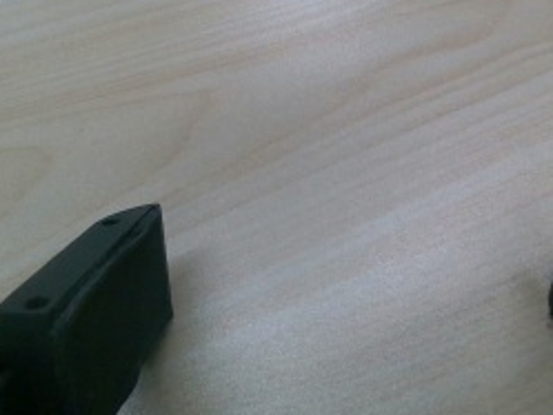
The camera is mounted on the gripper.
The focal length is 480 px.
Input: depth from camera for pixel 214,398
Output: The camera is 0.10 meters from pixel 214,398.
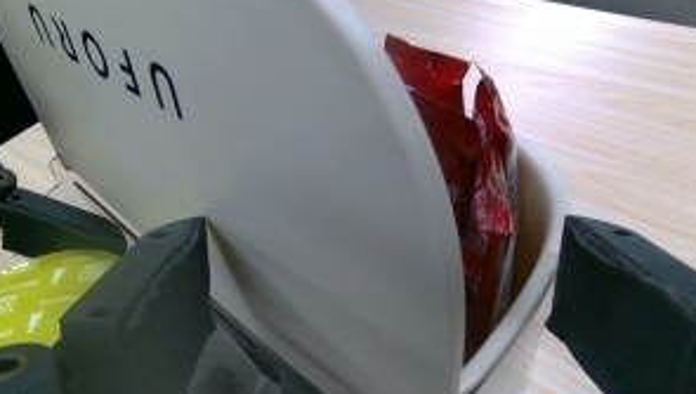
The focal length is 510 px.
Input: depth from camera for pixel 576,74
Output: The camera is 0.37 meters from pixel 576,74.
